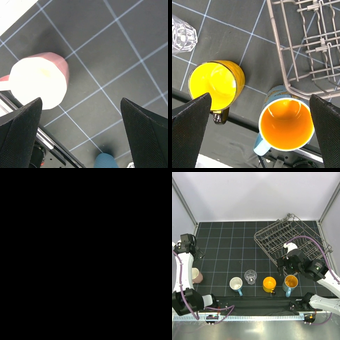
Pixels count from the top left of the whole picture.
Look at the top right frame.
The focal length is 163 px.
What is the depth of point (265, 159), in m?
0.373
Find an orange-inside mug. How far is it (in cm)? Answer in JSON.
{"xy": [287, 123], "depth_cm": 33.0}
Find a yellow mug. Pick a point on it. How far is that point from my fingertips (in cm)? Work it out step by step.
Where the fingertips would meet: pixel (259, 96), depth ≈ 14.9 cm
Yellow mug: pixel (214, 83), depth ≈ 34.7 cm
Ahead = object depth - fingertip depth = 34.7 - 14.9 = 19.8 cm
Right of the fingertips ≈ -10.0 cm
Down from the fingertips ≈ -0.4 cm
Total distance = √(ahead² + right² + down²) = √(19.8² + (-10.0)² + (-0.4)²) = 22.2 cm
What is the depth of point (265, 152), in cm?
26.9
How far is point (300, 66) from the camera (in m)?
0.342
